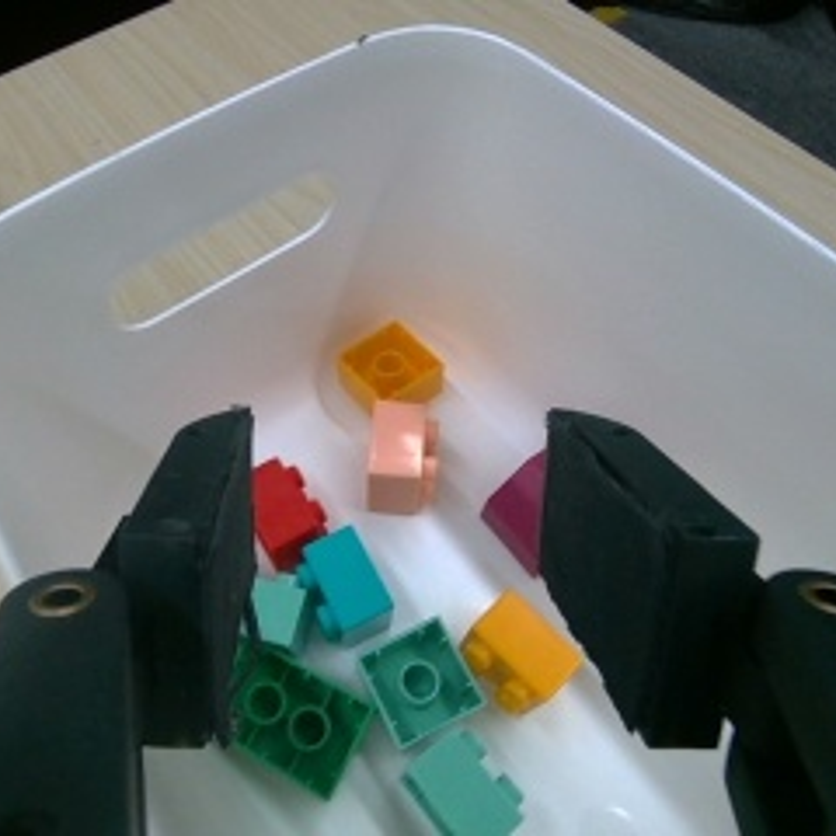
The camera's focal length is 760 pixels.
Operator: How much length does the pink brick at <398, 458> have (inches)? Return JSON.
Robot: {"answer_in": 1.7}
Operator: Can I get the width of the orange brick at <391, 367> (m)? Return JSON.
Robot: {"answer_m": 0.036}
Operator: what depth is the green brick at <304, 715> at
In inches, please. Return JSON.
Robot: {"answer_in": 9.6}
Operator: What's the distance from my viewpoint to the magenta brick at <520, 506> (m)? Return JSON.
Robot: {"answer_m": 0.272}
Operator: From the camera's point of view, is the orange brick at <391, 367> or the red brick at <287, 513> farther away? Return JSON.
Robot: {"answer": "orange brick"}
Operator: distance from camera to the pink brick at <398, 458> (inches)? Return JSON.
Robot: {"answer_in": 10.8}
